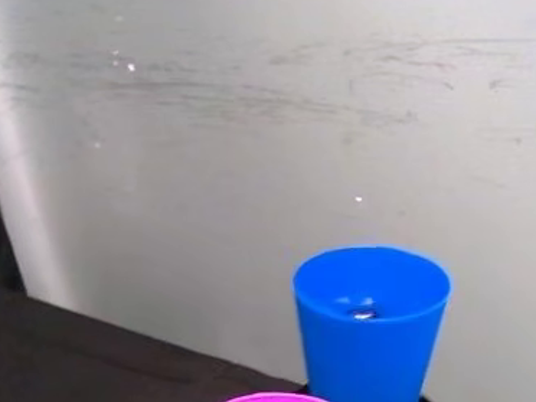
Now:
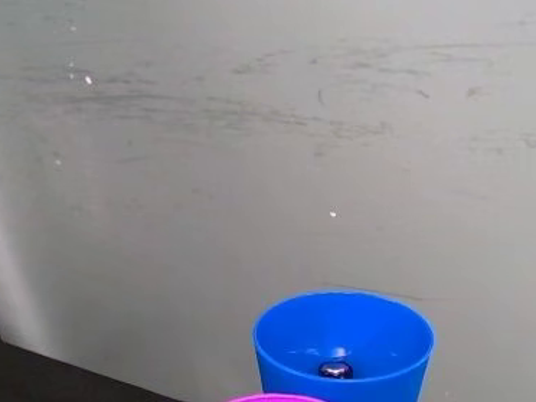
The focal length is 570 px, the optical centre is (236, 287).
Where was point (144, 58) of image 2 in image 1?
[186, 47]
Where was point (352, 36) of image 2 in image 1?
[383, 30]
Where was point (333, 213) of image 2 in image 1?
[358, 198]
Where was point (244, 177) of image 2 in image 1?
[275, 162]
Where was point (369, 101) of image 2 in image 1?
[397, 92]
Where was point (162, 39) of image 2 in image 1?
[203, 30]
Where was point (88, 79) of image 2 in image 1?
[131, 67]
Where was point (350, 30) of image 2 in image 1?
[382, 25]
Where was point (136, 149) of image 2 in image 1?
[173, 133]
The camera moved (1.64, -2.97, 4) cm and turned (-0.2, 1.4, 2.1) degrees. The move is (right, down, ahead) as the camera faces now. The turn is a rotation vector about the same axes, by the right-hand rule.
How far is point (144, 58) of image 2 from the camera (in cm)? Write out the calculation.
Match in image 1: (186, 47)
Lens distortion: small
With the camera's turn undone = (186, 47) rotated by (0.2, -1.4, -2.1) degrees = (163, 46)
Shift in x = 163 - 144 = 19 px
Pixels from centre = 163 - 236 = -73 px
Depth = (focal length × move right - pixels from centre × move ahead) / shift = (570 × 1.64 - (-73) × 4) / 19 = (934.8 - (-292)) / 19 = 1226.8 / 19 = 64.6 cm
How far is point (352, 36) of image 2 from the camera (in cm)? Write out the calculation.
Match in image 1: (383, 30)
Lens distortion: small
With the camera's turn undone = (383, 30) rotated by (0.2, -1.4, -2.1) degrees = (359, 24)
Shift in y = 24 - 36 = -12 px
Pixels from centre = 24 - 287 = -263 px
Depth = (focal length × move down - pixels from centre × move ahead) / shift = (570 × (-2.97) - (-263) × 4) / (-12) = (-1692.9 - (-1052)) / (-12) = -640.9 / (-12) = 53.4 cm
